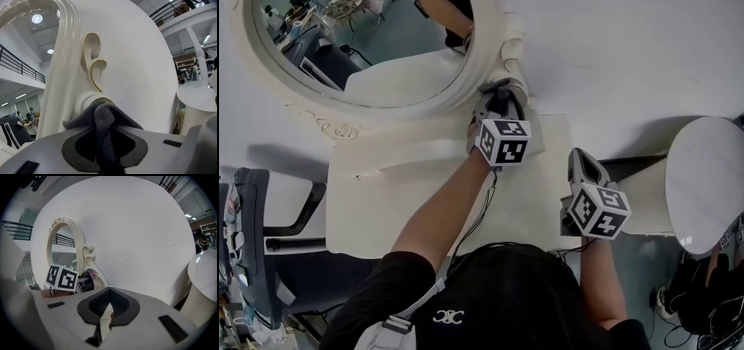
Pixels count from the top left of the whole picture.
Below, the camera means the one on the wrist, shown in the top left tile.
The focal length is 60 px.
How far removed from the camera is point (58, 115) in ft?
0.231

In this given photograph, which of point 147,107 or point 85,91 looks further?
point 147,107

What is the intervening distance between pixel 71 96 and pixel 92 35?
120 mm

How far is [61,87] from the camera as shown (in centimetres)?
7.8

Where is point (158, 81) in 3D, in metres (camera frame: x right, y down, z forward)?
(0.285, -0.036, 0.325)

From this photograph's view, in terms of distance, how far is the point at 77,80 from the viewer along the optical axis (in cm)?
9.5

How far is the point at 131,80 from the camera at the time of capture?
214 mm

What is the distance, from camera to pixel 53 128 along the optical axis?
2.48 inches

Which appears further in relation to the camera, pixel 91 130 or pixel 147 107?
pixel 147 107

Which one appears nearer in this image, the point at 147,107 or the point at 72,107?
the point at 72,107

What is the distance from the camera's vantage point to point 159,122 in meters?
0.324

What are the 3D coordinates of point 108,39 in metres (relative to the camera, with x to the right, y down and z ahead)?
(0.002, -0.153, 0.185)

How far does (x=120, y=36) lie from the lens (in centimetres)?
21.1

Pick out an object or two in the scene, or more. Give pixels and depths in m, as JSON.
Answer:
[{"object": "cloth", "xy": [105, 117], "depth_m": 0.085}]

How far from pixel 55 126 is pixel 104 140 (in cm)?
7.7

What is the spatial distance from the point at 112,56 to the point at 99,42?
0.073m

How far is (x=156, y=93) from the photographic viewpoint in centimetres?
30.2

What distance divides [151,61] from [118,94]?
281 millimetres
